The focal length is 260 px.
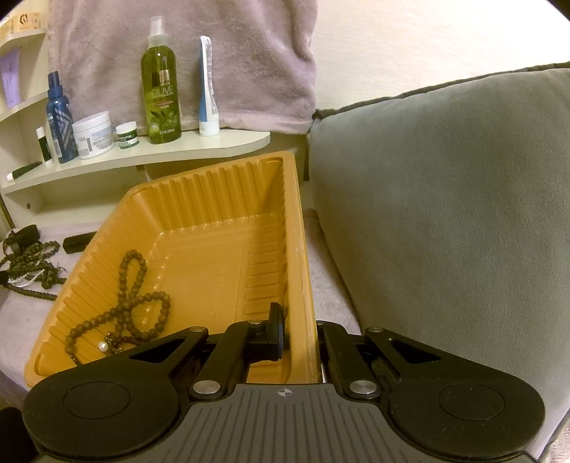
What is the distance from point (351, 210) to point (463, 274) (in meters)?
0.116

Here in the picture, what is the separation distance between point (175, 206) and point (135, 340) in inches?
6.58

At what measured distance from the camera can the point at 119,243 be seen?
243mm

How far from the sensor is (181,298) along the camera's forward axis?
0.212 metres

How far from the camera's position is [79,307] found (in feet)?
0.497

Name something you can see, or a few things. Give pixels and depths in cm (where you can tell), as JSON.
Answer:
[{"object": "brown bead necklace", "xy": [124, 313]}, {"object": "orange tray", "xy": [227, 227], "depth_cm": 28.8}, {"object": "grey cushion", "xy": [445, 214], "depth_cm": 15.1}]

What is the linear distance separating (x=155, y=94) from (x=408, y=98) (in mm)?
289

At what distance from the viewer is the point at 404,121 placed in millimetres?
185

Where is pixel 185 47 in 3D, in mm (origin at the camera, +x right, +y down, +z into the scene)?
(-130, -261, 262)

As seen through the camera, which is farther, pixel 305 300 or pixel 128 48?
pixel 128 48

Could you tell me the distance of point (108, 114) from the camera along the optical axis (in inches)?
11.36

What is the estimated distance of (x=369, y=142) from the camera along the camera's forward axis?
21.5 cm

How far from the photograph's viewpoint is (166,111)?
28.5 cm

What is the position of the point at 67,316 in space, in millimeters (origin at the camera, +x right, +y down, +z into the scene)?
(-155, 51, 138)

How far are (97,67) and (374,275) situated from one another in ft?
1.474

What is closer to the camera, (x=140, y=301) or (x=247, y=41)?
(x=140, y=301)

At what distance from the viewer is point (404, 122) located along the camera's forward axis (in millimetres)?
185

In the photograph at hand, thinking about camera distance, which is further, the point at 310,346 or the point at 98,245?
the point at 98,245
